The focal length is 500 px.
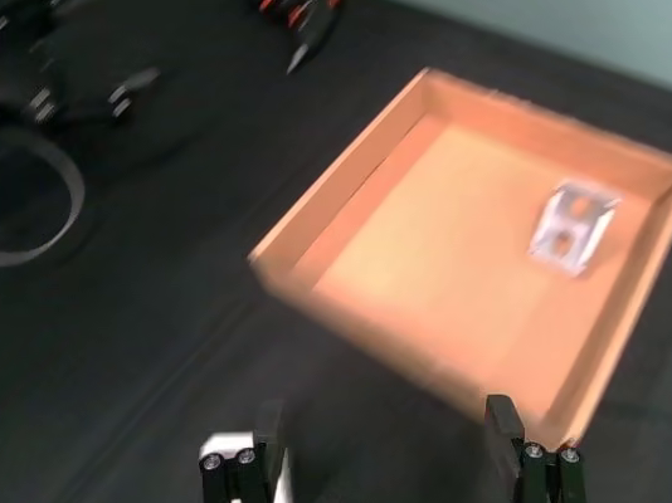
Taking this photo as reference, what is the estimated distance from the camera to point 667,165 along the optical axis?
0.313 m

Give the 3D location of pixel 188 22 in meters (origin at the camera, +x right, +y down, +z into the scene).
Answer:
(-0.154, -0.240, 0.515)

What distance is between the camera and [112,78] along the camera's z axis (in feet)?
1.551

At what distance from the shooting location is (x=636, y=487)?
245 mm

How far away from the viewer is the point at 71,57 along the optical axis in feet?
1.631

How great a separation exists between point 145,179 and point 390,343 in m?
0.244

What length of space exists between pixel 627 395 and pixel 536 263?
0.093 m

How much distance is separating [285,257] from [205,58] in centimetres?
26.3

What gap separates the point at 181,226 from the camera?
366mm

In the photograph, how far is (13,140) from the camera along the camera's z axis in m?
0.433

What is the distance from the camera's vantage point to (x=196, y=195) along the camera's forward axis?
0.382 meters

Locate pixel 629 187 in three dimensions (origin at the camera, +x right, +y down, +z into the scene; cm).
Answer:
(20.7, -4.5, 34.1)

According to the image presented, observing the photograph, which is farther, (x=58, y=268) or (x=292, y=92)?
(x=292, y=92)

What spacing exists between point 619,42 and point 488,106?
43.5 cm

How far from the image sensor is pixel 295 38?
459mm

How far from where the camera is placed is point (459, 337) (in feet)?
0.973

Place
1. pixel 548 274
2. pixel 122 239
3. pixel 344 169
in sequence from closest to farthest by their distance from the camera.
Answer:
pixel 548 274
pixel 344 169
pixel 122 239

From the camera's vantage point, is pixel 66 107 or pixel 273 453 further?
pixel 66 107

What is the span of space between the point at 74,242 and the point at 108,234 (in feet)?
0.083

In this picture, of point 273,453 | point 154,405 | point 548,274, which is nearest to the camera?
point 273,453

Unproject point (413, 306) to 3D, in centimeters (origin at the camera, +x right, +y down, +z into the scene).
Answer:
(4.9, 3.4, 31.2)

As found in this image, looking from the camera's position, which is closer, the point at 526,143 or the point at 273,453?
the point at 273,453

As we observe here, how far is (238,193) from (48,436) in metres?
0.200
